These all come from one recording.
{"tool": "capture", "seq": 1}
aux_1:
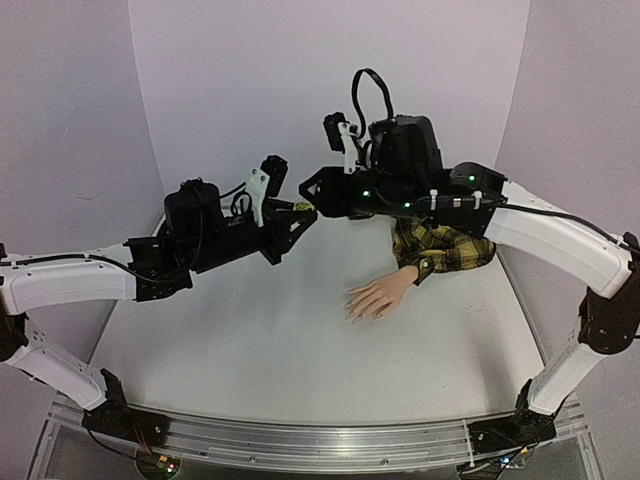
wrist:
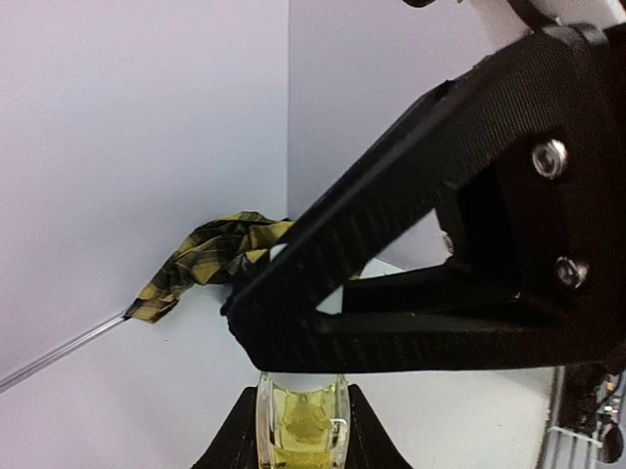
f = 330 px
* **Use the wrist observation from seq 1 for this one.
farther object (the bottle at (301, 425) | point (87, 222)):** point (87, 222)
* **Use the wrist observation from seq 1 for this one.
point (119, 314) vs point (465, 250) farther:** point (119, 314)
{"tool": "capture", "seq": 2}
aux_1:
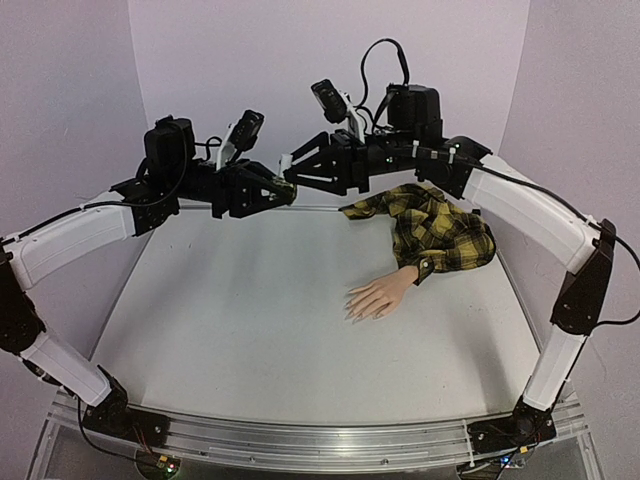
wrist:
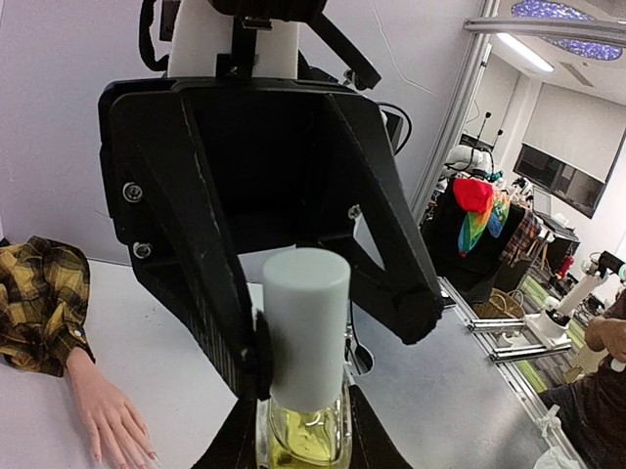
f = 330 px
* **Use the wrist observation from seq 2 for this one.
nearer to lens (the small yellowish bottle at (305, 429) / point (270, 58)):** small yellowish bottle at (305, 429)
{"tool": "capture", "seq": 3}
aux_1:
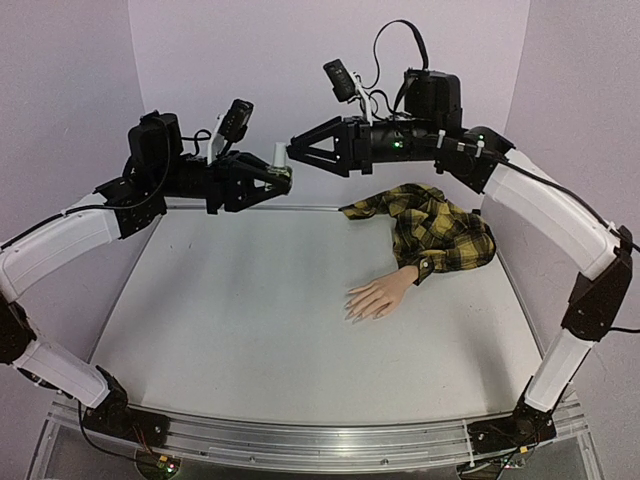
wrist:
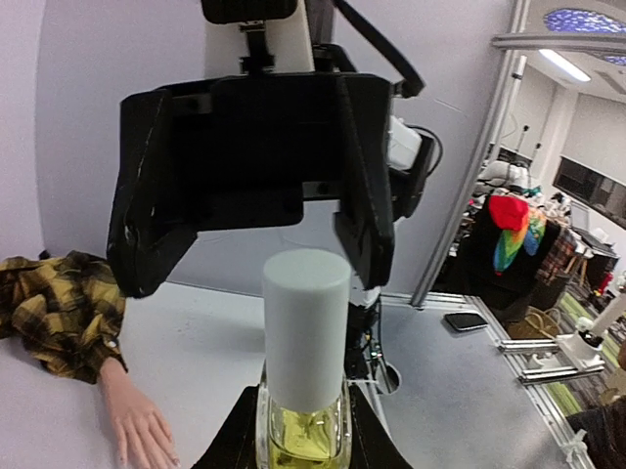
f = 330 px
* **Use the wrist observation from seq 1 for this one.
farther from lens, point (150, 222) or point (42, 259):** point (150, 222)
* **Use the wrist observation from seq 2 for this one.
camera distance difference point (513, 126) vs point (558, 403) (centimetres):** 390
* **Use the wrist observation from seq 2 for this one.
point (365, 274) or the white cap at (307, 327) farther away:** point (365, 274)
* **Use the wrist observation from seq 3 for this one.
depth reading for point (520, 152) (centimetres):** 438
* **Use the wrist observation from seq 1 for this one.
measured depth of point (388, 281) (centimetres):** 9
